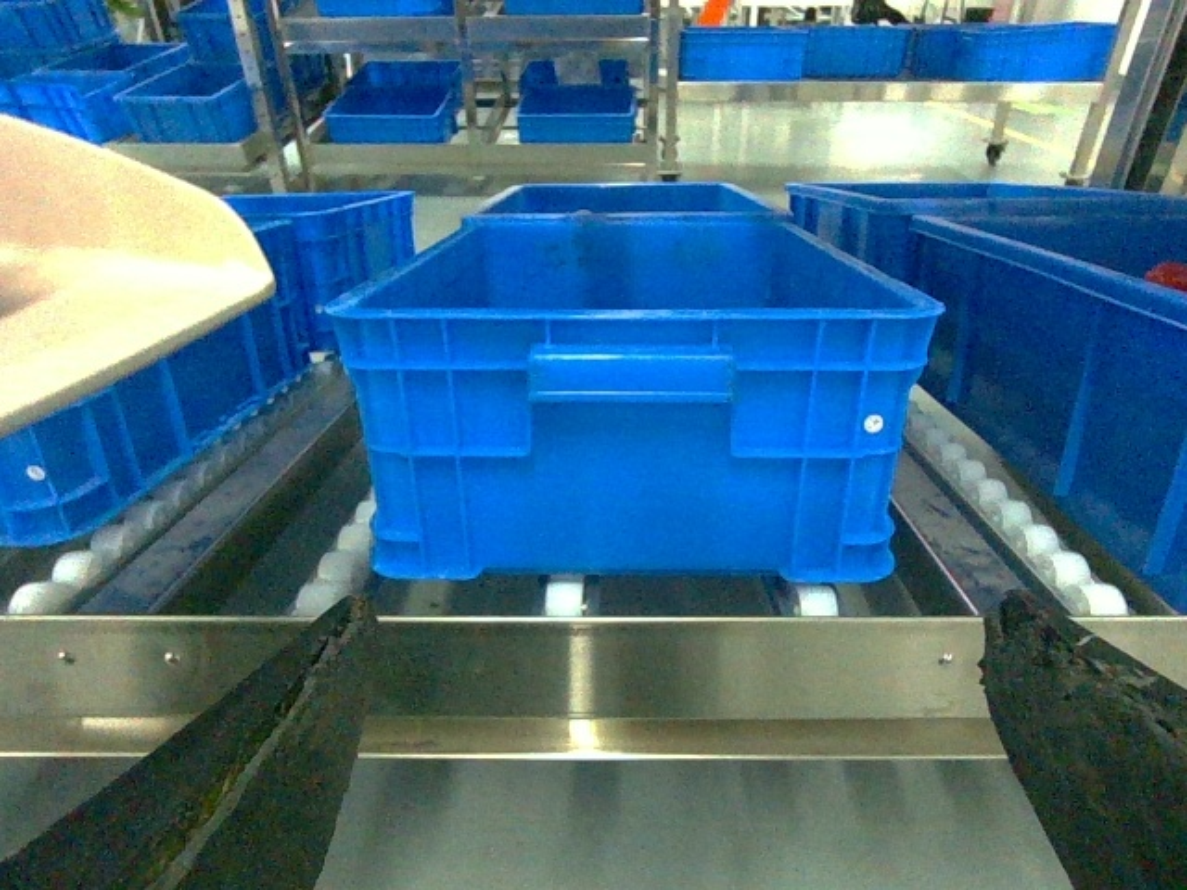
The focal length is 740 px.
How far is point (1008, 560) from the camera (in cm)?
47.5
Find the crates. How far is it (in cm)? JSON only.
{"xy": [631, 399], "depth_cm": 37.5}
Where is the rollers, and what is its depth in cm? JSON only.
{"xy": [566, 594], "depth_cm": 43.7}
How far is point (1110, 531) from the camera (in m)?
0.475
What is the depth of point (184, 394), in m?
0.606
